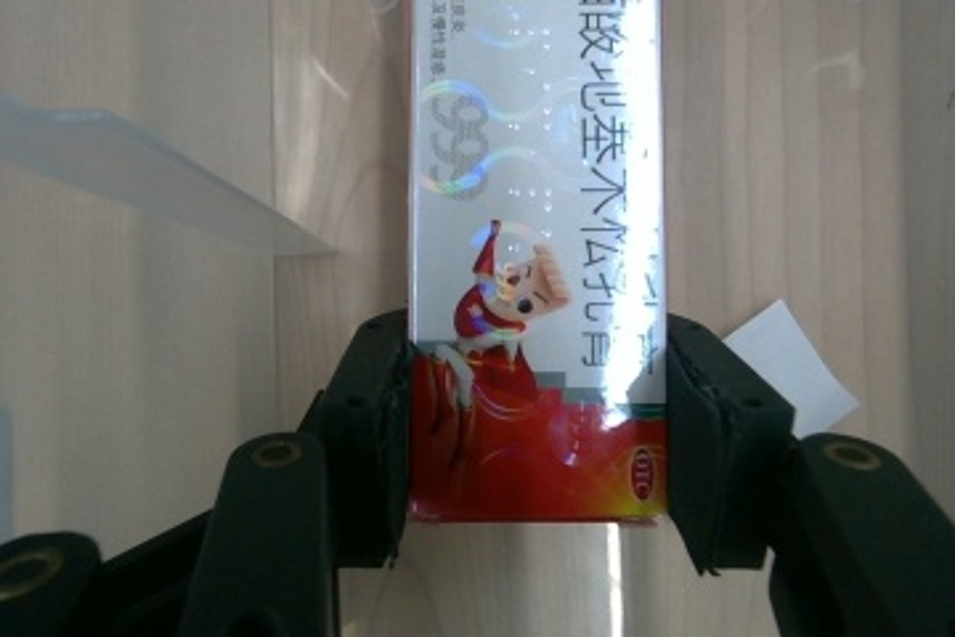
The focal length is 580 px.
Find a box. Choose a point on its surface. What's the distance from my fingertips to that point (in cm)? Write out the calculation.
Where the fingertips would meet: pixel (521, 362), depth ≈ 11.2 cm
Box: pixel (537, 176), depth ≈ 9.3 cm
Ahead = object depth - fingertip depth = 9.3 - 11.2 = -1.9 cm
Right of the fingertips ≈ 0.1 cm
Down from the fingertips ≈ -3.2 cm
Distance = √(ahead² + right² + down²) = √((-1.9)² + 0.1² + (-3.2)²) = 3.7 cm
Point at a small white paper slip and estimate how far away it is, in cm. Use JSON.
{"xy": [767, 341], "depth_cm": 14.1}
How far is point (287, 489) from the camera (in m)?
0.065
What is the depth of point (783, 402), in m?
0.074
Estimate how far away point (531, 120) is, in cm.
9.4
